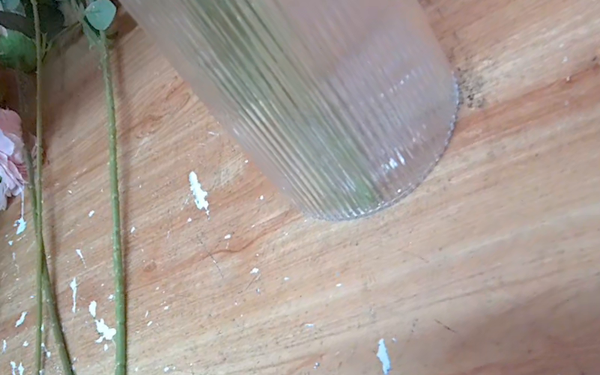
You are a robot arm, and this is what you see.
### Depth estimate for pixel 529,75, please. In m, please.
0.213m

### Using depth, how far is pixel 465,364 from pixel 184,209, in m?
0.168m

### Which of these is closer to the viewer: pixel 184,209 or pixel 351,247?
pixel 351,247

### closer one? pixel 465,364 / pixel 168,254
pixel 465,364

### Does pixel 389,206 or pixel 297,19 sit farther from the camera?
pixel 389,206

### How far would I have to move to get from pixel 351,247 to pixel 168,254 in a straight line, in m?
0.108m

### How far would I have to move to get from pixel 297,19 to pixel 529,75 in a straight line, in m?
0.105m

